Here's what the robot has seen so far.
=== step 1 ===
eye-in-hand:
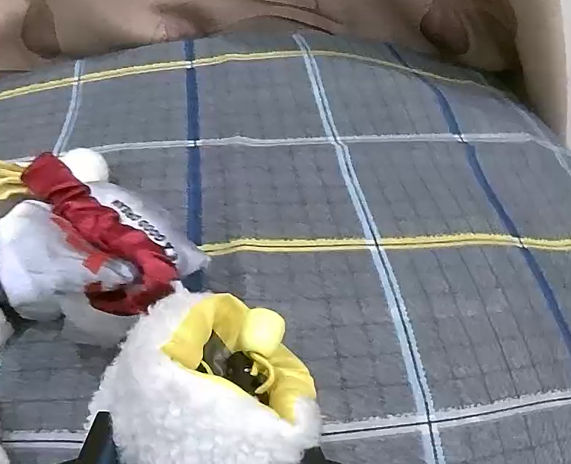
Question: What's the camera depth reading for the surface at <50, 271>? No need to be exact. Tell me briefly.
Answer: Estimated at 6 inches.

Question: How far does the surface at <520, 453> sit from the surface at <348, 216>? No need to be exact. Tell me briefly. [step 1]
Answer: My estimate is 7 inches.

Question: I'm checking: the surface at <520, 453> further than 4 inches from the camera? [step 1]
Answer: Yes

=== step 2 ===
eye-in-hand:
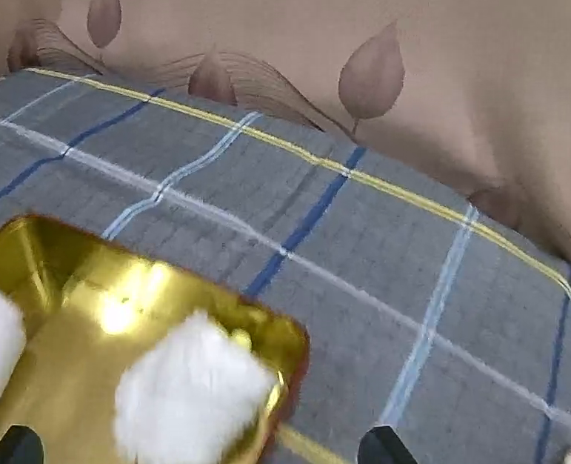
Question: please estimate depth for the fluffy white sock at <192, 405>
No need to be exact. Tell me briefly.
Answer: It's about 7 inches away.

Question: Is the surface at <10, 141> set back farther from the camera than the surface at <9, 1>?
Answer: No

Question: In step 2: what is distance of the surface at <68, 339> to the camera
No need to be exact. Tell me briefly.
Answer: Close to 9 inches.

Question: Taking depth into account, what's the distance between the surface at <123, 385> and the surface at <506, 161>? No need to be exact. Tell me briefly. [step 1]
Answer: About 13 inches, straight-line.

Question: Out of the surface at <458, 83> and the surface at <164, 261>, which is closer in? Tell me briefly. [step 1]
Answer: The nearer one is the surface at <164, 261>.

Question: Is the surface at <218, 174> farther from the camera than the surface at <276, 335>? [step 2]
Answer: Yes

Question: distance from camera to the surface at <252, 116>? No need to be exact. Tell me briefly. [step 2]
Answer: Roughly 16 inches.

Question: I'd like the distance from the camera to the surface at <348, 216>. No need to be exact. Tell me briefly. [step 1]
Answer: Around 11 inches.

